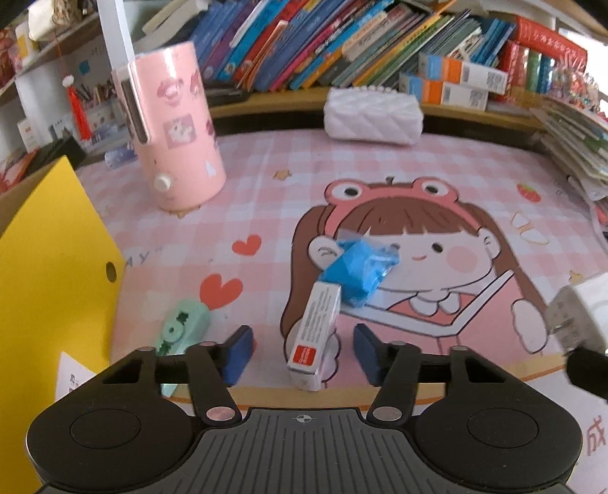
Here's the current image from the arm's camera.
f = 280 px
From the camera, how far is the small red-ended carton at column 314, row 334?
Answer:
5 inches
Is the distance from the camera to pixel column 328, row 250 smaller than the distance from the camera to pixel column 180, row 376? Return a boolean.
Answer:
False
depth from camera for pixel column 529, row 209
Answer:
9 inches
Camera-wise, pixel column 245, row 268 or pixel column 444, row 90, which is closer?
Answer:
Pixel column 245, row 268
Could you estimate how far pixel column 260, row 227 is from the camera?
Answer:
9 inches
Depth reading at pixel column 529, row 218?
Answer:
9 inches
